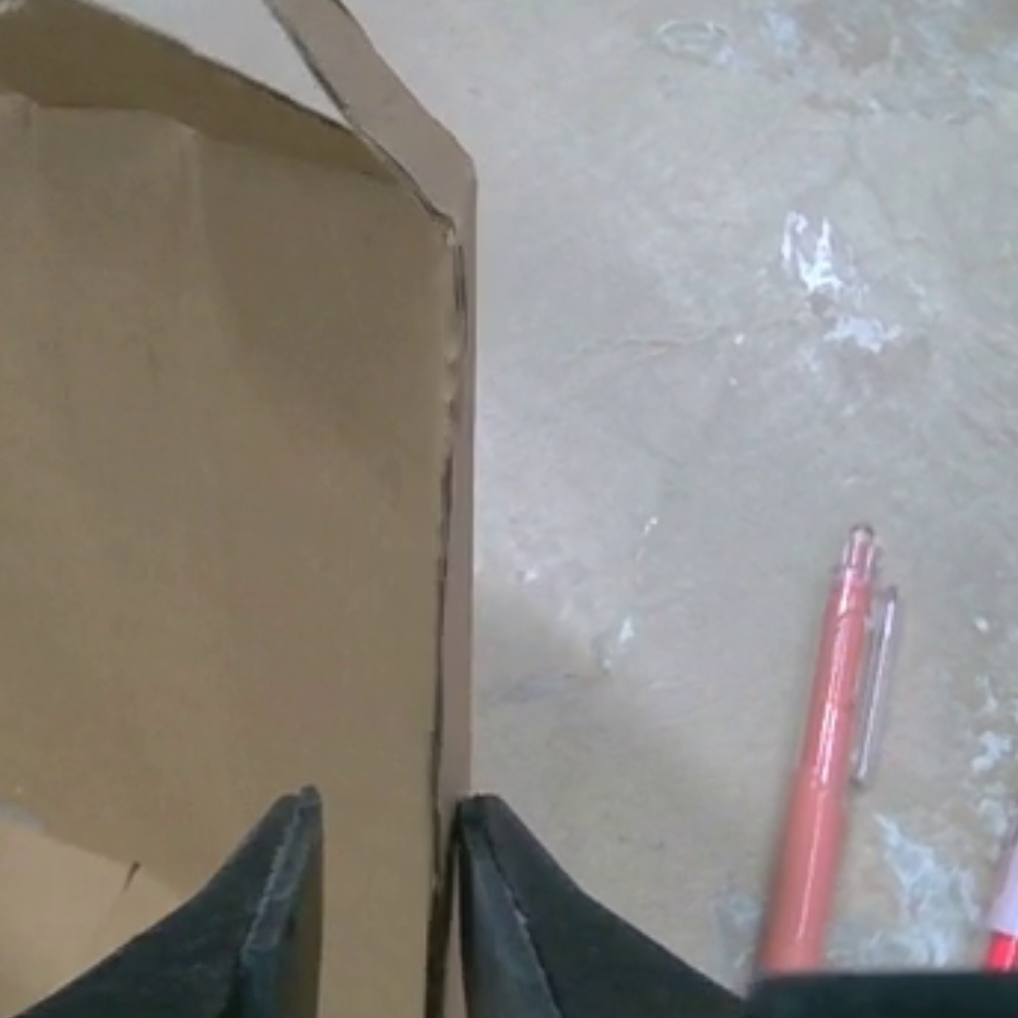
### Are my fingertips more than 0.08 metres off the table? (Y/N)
Y

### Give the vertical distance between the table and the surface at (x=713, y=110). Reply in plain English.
Relative to the table, the height of the surface at (x=713, y=110) is 0.000 metres.

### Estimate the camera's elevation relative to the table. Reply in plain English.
The lens's height over the table is 0.295 metres.

